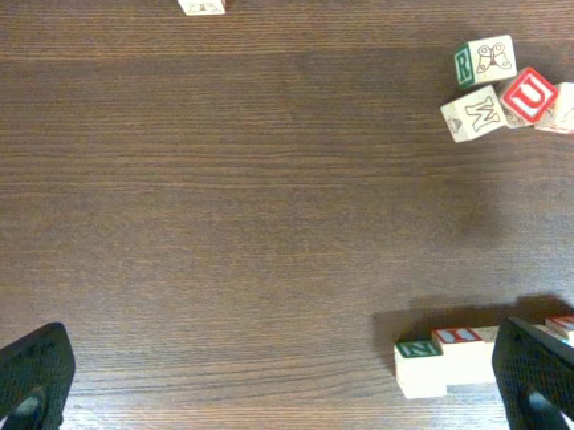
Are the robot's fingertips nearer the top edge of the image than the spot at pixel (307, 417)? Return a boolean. True.
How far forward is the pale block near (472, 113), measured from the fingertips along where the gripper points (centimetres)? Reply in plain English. The approach-axis offset between the TCP and the pale block near (472, 113) is 22.7 centimetres.
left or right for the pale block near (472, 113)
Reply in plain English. To reach the pale block near (472, 113), the hand has to go right.
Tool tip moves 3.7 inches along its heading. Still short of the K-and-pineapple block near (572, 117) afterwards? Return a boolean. True
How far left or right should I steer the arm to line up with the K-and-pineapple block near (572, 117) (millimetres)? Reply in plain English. Seen from the wrist camera, the K-and-pineapple block near (572, 117) is offset from the fingertips by 203 millimetres to the right.
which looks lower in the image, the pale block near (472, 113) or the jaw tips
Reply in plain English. The jaw tips are lower in the image.
